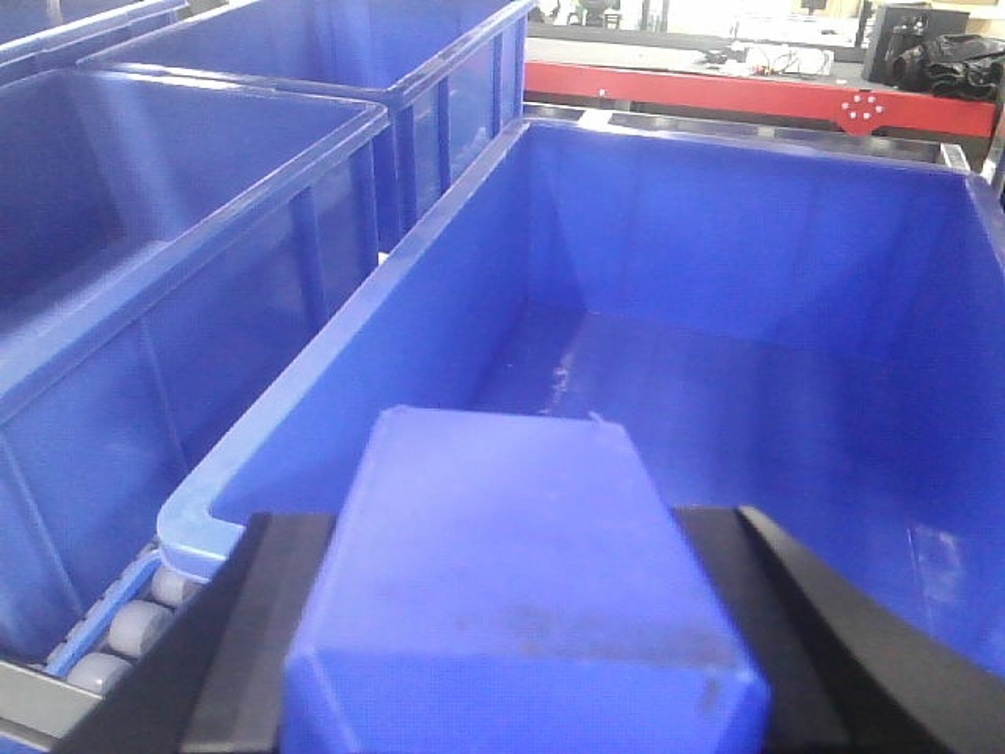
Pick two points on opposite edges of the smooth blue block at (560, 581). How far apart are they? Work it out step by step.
True span ≈ 3.8 cm
Edges: (316, 581), (707, 581)
Span in the image = 707 − 316 = 391 px
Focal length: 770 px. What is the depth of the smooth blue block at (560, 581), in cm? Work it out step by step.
Depth = focal length × true span ÷ span in the image = 770 × 3.8 ÷ 391 = 7.5 cm
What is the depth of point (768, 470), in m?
0.54
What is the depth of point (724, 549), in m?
0.10
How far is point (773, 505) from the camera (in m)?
0.51
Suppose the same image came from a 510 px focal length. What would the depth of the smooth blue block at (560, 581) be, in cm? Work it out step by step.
Depth = focal length × true span ÷ span in the image = 510 × 3.8 ÷ 391 = 5.0 cm
